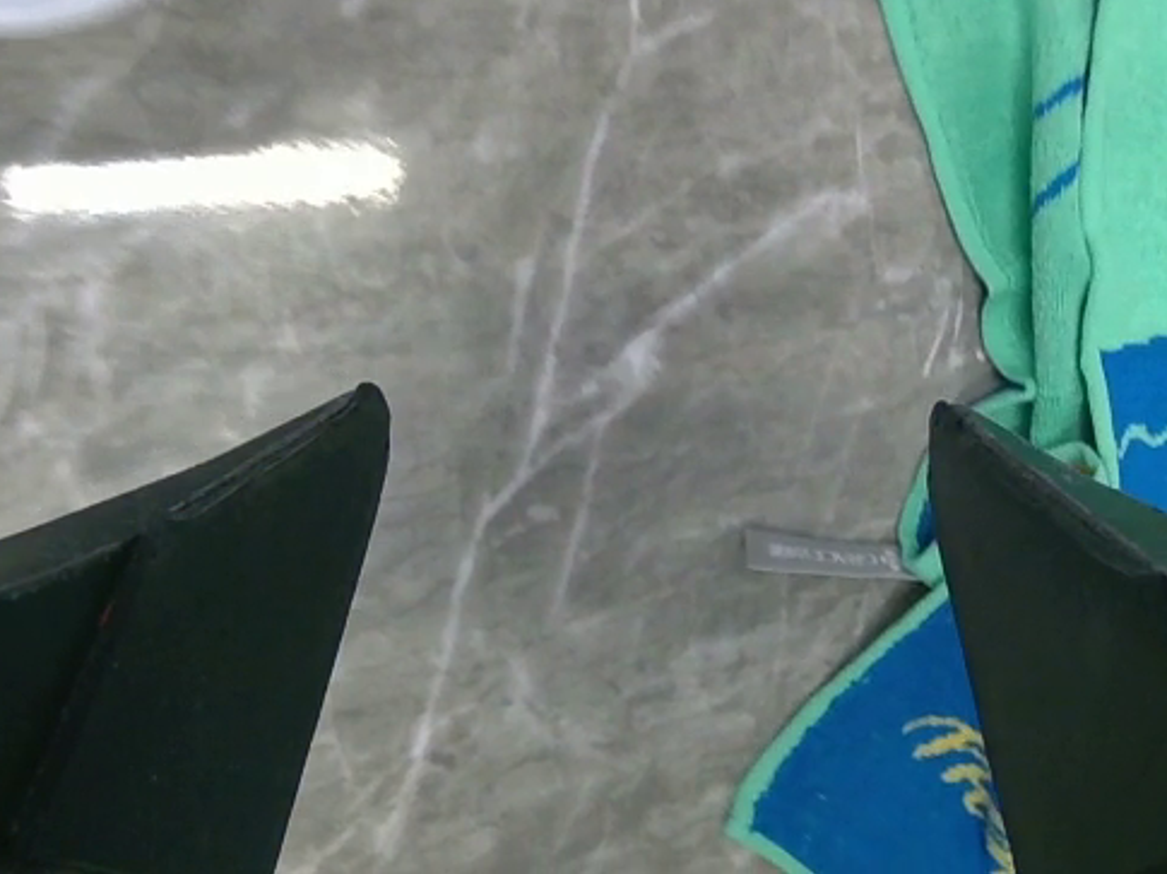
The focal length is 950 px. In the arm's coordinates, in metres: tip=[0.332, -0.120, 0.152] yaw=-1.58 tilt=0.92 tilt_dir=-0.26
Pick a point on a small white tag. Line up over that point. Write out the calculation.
Small white tag: pixel (773, 552)
Spot straight below the gripper: (532, 362)
Offset right in the image ≈ 0.080 m
Offset up in the image ≈ -0.063 m
Image right, in the arm's axes = (cos(yaw), sin(yaw)) = (cos(-1.58), sin(-1.58)) = (-0.009, -1.000)
Image up, in the arm's axes = (-sin(yaw), cos(yaw)) = (1.000, -0.009)
Move = offset right × image right + offset up × image up = 0.080 × (-0.009, -1.000) + (-0.063) × (1.000, -0.009) = (-0.064, -0.079) m
Goal = tip + move = (0.332, -0.120) + (-0.064, -0.079) = (0.268, -0.199) m
Length of the move = √((-0.064)² + (-0.079)²) = 0.102 m
Lined up already (within 0.02 m)? 0.102 ≥ 0.02, so no
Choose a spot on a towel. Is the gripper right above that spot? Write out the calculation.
Towel: pixel (1062, 37)
Spot straight below the gripper: (532, 362)
Offset right in the image ≈ 0.166 m
Offset up in the image ≈ 0.105 m
Image right, in the arm's axes = (cos(yaw), sin(yaw)) = (cos(-1.58), sin(-1.58)) = (-0.009, -1.000)
Image up, in the arm's axes = (-sin(yaw), cos(yaw)) = (1.000, -0.009)
Move = offset right × image right + offset up × image up = 0.166 × (-0.009, -1.000) + 0.105 × (1.000, -0.009) = (0.104, -0.167) m
Goal = tip + move = (0.332, -0.120) + (0.104, -0.167) = (0.436, -0.287) m
Length of the move = √(0.104² + (-0.167)²) = 0.197 m
Lined up (within 0.02 m)? 0.197 ≥ 0.02, so no
